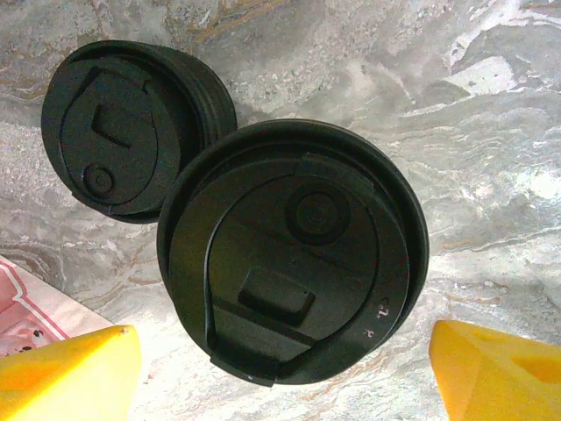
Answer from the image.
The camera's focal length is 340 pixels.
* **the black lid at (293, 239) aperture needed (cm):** 8.2
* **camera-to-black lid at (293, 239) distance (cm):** 9.8
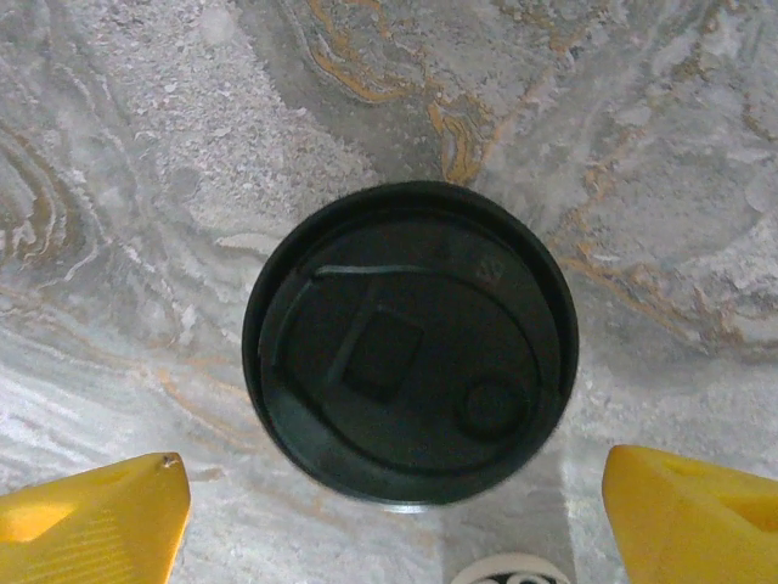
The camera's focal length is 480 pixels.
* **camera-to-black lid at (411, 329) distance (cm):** 11.4
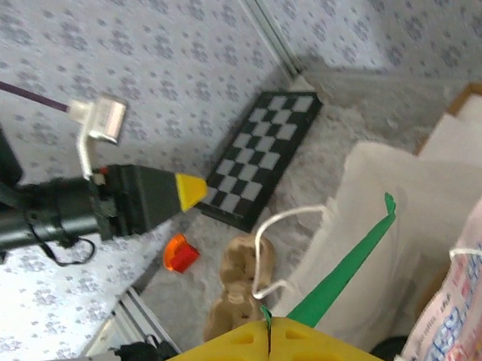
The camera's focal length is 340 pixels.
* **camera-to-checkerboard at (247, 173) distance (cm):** 76.3
